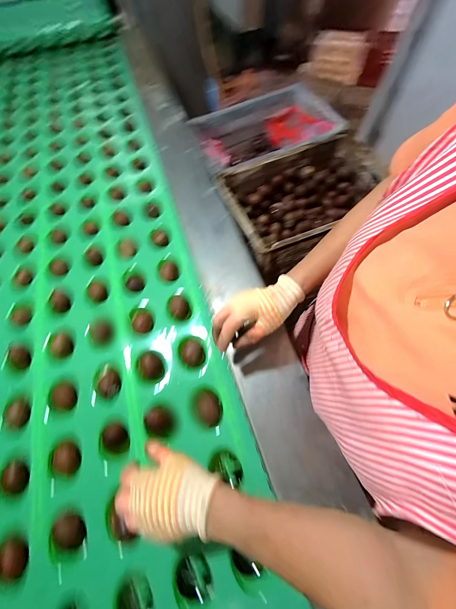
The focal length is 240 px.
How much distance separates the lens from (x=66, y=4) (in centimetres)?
97.4

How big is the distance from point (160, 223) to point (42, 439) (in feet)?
1.607

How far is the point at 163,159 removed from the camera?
2.256ft

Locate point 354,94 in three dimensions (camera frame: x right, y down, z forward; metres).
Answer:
(0.958, -1.589, 1.820)

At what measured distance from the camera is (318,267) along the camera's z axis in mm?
351

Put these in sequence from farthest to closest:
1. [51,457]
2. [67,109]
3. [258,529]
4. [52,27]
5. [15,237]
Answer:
[52,27] → [67,109] → [15,237] → [51,457] → [258,529]

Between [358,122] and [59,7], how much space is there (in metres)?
1.927

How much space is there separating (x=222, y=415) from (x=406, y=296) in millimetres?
335

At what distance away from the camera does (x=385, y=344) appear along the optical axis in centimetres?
18.5

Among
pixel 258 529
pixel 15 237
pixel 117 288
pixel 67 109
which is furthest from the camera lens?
pixel 67 109

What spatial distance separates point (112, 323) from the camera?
0.487 m

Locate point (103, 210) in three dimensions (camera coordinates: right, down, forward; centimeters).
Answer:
(-32.3, -24.4, 62.4)

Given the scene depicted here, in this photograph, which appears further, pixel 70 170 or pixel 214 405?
pixel 70 170

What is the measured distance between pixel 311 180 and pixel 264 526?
820mm

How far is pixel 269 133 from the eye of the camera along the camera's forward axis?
0.941 m

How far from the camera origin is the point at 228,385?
1.432 ft

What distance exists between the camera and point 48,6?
0.968 metres

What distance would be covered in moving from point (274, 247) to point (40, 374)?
21.24 inches

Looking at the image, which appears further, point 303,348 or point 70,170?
point 70,170

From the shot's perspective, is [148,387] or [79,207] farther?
[79,207]

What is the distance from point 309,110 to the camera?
855 mm

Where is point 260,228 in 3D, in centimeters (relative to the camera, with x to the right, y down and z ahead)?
(10.1, -23.7, 74.7)

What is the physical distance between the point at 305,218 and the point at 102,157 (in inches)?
25.61
